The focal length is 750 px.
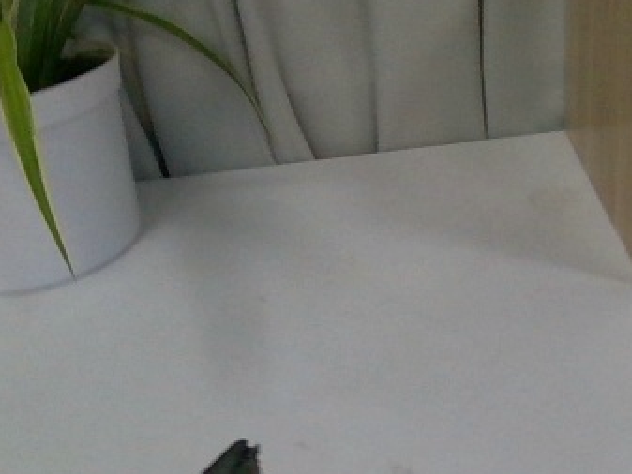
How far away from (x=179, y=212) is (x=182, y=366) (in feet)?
0.723

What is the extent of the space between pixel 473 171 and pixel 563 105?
0.103m

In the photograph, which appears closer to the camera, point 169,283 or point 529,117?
point 169,283

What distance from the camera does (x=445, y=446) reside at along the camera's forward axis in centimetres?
33.7

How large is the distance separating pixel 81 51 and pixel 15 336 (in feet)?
0.701

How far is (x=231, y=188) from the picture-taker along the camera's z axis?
0.662 m

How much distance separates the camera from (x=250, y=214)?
0.607 m

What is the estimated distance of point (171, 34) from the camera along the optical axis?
2.009 feet

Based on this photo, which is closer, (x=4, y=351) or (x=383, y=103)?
(x=4, y=351)

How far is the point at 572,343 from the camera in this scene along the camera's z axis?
38.6cm

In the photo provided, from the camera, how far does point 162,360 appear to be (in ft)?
1.454

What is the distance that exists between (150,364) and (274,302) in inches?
3.41

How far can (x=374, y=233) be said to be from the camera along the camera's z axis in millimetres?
542

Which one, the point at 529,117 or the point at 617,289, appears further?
the point at 529,117

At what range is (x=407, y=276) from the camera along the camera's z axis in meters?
0.480

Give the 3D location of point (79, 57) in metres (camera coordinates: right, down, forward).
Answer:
(-0.167, -0.127, 0.569)

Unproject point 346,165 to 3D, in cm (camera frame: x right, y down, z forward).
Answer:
(2.7, -6.1, 66.4)

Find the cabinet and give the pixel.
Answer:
(627, 75)
